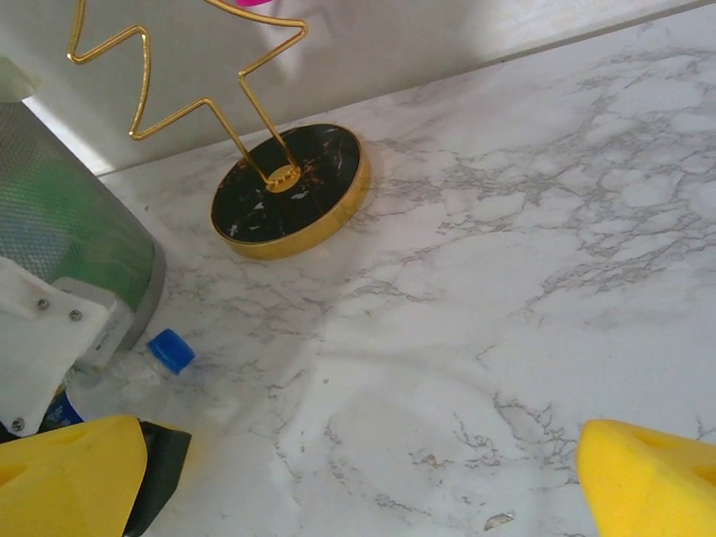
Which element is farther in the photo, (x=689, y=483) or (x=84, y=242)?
(x=84, y=242)

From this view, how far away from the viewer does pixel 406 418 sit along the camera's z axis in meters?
0.256

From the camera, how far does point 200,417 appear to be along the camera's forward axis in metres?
0.306

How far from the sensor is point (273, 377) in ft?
1.000

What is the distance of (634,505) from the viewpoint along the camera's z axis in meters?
0.076

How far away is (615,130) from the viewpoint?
1.066ft

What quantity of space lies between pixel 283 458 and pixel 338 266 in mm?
143

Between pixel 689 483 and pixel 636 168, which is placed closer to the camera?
pixel 689 483

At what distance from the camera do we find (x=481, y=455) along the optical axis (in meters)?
0.230

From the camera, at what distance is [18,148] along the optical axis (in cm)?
28.9

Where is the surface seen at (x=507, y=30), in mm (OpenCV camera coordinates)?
(141, -228, 412)

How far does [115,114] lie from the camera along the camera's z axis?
1.700 feet

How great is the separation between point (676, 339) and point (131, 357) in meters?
0.383

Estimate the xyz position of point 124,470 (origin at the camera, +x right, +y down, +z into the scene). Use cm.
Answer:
(-4.6, 4.0, 8.7)

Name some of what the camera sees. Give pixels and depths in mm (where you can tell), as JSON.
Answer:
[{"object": "gold wire stand", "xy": [293, 190]}, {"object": "marble bench", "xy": [503, 280], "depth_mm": 286}]

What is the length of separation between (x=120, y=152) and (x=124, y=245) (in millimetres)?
260

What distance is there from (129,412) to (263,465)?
0.132 m

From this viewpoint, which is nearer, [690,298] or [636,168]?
[690,298]
